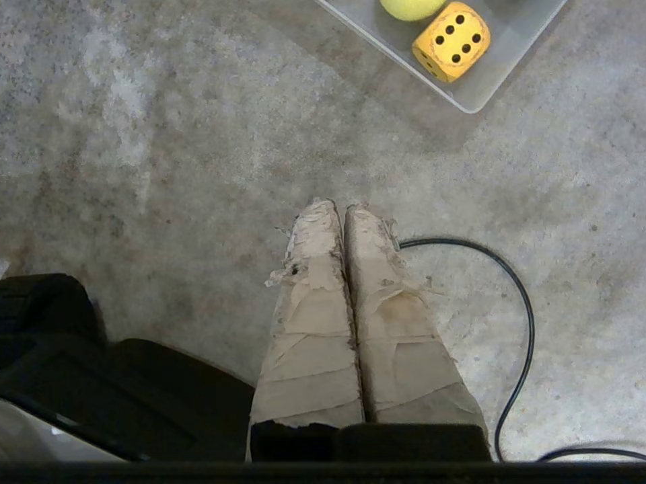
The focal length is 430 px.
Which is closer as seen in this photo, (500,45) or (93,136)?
(500,45)

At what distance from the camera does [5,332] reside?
0.373 metres

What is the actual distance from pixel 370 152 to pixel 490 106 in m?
0.124

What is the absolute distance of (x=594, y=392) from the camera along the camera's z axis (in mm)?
520

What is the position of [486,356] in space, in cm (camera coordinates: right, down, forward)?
(18.8, 13.3, 50.7)

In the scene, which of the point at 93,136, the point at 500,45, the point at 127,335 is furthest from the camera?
the point at 127,335

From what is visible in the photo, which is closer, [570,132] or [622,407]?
[570,132]

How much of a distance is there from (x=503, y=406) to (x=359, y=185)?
0.322 metres

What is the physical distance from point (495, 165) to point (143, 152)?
0.364 metres

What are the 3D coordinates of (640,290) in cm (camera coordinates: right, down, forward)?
(34.6, 5.3, 48.3)

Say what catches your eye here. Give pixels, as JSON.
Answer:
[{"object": "black cable", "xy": [531, 325]}]

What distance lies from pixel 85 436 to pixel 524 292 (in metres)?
0.434

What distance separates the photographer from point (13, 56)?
420 mm

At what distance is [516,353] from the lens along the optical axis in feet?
1.657

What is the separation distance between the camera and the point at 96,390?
297mm

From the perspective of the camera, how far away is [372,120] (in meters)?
0.434

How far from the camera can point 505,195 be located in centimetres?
45.3

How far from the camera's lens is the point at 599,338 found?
0.500 metres
